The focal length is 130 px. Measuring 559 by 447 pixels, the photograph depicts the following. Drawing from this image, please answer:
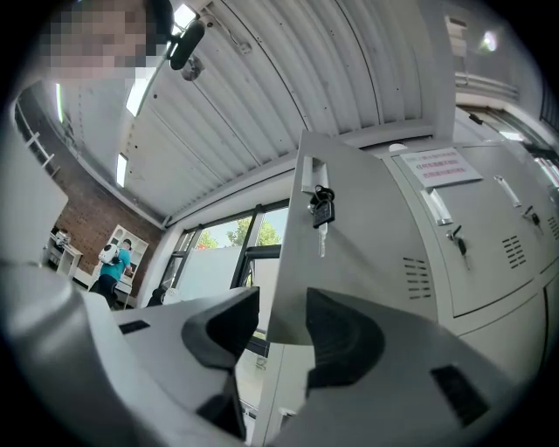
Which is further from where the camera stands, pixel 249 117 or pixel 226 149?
pixel 226 149

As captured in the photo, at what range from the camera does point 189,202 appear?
249.3 centimetres

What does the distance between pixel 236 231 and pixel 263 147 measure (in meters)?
1.195

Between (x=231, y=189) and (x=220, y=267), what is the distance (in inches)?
42.81

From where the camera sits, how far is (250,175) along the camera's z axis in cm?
159.1

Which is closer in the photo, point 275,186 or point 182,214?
point 275,186

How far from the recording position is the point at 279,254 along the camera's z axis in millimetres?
1200

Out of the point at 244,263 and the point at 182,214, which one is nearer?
the point at 244,263

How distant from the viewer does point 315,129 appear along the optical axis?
116.4cm

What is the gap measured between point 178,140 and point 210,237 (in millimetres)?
1638

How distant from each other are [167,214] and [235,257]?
3.262 metres

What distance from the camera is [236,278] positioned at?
4.052ft

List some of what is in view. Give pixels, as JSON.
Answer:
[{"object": "key", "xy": [320, 209]}, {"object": "door", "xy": [368, 228]}]

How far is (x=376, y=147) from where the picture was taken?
38.42 inches

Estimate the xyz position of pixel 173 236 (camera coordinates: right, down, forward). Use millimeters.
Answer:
(-2720, 308, 2743)

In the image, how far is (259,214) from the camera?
1.710m

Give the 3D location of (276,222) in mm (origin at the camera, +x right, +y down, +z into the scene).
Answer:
(-70, -20, 1578)

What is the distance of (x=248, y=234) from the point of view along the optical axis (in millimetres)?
1514
